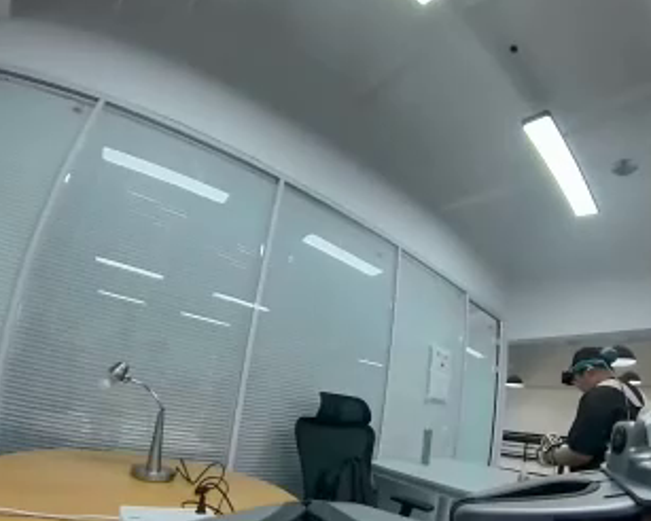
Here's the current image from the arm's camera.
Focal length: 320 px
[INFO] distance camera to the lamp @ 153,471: 0.79 m
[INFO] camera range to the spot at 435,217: 3.11 m
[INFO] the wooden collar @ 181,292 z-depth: not visible
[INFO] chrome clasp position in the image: chrome clasp not visible
